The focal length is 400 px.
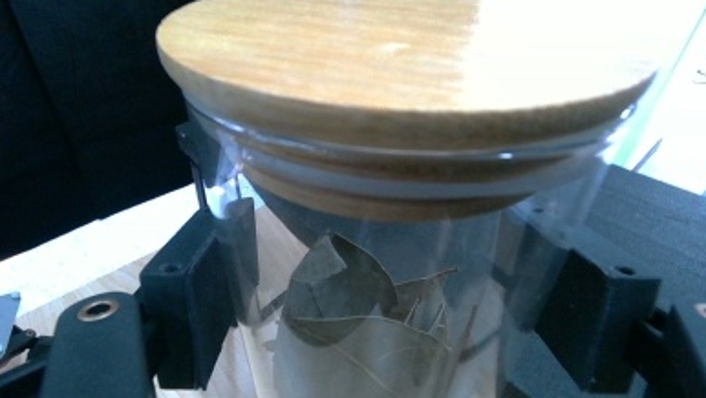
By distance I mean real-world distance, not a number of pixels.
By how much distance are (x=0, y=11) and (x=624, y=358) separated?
1.165m

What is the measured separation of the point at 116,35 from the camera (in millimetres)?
980

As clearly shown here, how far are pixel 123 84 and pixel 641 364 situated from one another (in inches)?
48.50

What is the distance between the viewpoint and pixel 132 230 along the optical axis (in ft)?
3.991

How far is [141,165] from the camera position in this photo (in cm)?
119.3

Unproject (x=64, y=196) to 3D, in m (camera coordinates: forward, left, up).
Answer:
(1.071, 0.806, 0.008)

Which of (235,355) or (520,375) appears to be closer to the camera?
(520,375)

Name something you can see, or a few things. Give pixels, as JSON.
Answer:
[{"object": "glass jar", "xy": [383, 283]}]

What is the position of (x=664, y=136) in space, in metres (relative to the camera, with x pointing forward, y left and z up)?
(2.176, -1.669, 0.338)

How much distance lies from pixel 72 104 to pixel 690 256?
1.209 m

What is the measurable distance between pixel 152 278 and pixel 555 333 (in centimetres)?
8.1

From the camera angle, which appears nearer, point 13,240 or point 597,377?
point 597,377

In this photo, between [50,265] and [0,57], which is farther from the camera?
[50,265]

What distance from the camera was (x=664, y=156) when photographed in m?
2.006

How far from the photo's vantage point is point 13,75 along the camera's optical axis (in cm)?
86.8

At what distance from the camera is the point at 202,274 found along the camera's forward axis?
0.074 metres

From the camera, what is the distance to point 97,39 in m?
0.957

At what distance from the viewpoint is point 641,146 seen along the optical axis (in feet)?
5.324
